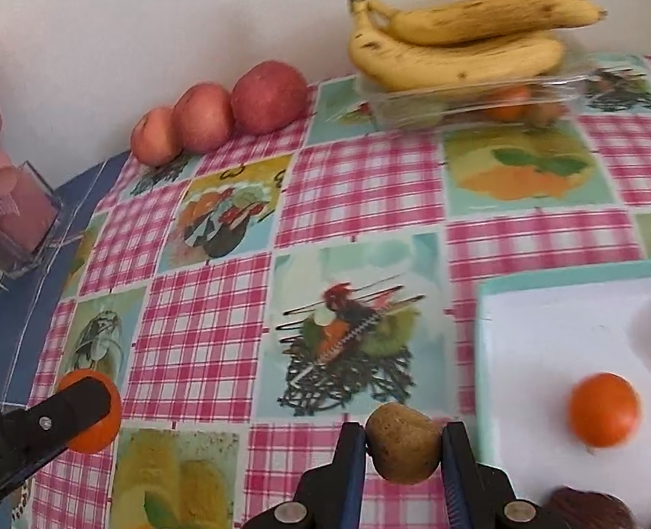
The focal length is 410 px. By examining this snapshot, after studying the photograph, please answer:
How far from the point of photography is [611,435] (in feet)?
0.435

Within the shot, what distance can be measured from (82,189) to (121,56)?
0.692ft

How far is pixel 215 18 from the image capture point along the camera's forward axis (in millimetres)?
400

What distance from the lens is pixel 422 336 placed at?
0.222 metres

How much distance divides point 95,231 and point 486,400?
453 millimetres

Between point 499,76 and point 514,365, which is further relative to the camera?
point 499,76

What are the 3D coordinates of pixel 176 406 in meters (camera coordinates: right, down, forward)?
(-0.105, 0.092, 0.257)

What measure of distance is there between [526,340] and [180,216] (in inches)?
12.27

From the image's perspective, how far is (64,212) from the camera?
53.2 cm

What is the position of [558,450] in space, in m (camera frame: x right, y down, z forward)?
(0.108, 0.086, 0.157)

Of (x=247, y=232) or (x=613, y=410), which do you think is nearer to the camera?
(x=613, y=410)

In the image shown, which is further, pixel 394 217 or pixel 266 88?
pixel 266 88

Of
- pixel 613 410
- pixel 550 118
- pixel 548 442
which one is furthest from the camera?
pixel 550 118

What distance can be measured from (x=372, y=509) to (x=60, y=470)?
0.903ft

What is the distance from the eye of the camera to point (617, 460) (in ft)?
0.464

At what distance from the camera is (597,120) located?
277 mm

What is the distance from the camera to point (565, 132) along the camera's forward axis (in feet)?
0.903

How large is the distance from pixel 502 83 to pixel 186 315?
0.935ft

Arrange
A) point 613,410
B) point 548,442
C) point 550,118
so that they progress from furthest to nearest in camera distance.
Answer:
1. point 550,118
2. point 548,442
3. point 613,410

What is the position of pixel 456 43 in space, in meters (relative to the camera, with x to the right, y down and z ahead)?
(0.097, -0.186, 0.291)

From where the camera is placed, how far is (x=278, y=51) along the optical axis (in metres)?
0.426

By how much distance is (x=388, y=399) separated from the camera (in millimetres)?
208

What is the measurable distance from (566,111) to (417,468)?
317 millimetres
